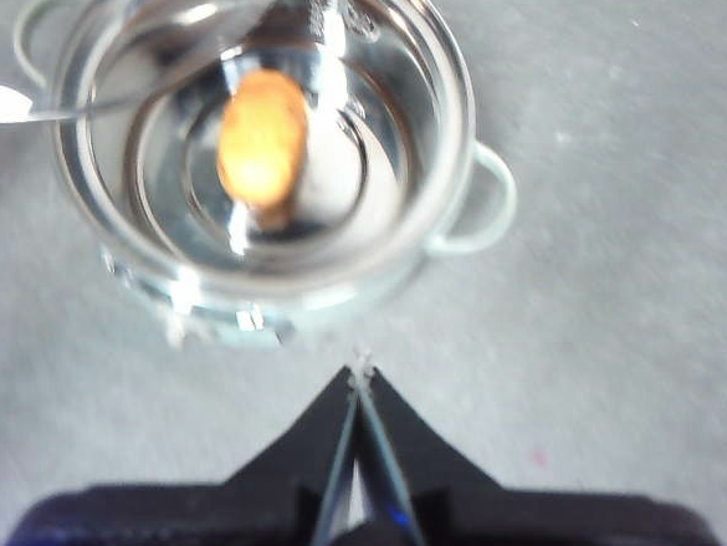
Q1. How far from the camera would you say the golden-brown potato located at (x=262, y=136) is?
1) 7 inches
2) 14 inches
A1. 2

Q2. am i right that pixel (x=480, y=411) is further from camera than pixel (x=349, y=541)
1) No
2) Yes
A2. 2

Q3. Pixel (x=638, y=460) or pixel (x=108, y=231): which one is farther away from the camera?
1) pixel (x=638, y=460)
2) pixel (x=108, y=231)
A3. 1

Q4. When you look at this picture and think about how far things are from the camera, which would you say is nearer, pixel (x=296, y=23) or pixel (x=661, y=148)?
1) pixel (x=296, y=23)
2) pixel (x=661, y=148)
A4. 1

Q5. What's the depth of pixel (x=318, y=149) in this frame?
1) 27 inches
2) 11 inches
3) 43 inches
4) 17 inches
A5. 4

